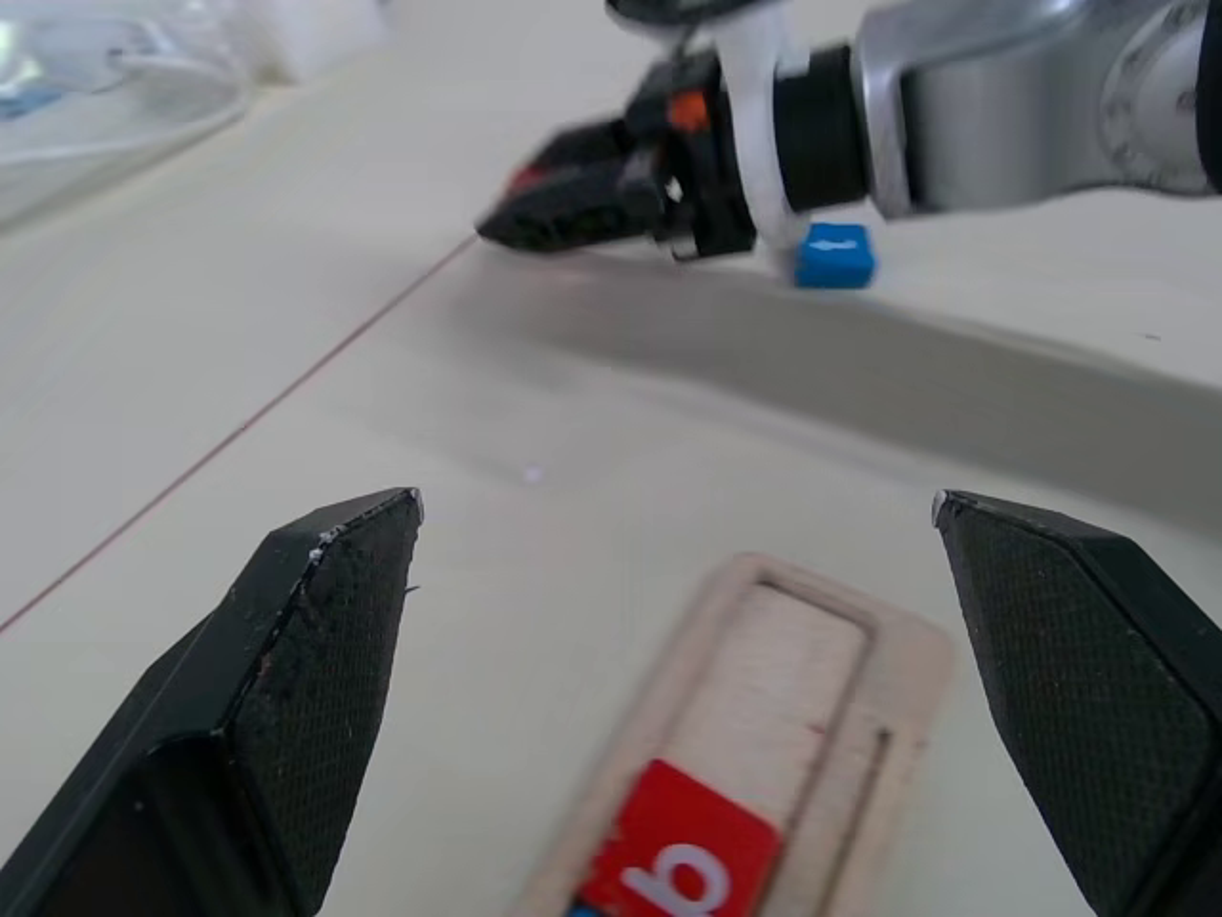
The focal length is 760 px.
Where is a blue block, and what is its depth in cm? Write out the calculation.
Position in the image: (833, 255)
Endpoints: (795, 256), (873, 256)
Apparent size = 873 − 795 = 78 px
Real size ≈ 2.8 cm
Distance = focal length × real size ÷ apparent size = 760 × 2.8 ÷ 78 = 27.3 cm
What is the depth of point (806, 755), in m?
0.16
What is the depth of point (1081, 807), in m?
0.07
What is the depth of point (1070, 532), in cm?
7.7
